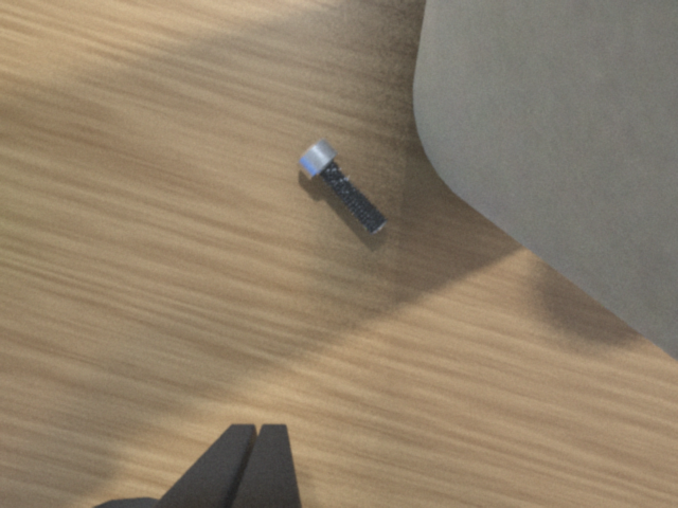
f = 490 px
(1) Now find how far the spot at (145, 248) is from the bolt located at (324, 165). No need to be exact.
Solution: 2in
(2) Can you measure the spot at (356, 297) to the spot at (575, 489)? No need to be exact.
Solution: 3in
(3) Which has the larger depth value, the bolt located at (324, 165) or the spot at (575, 489)?
Solution: the spot at (575, 489)
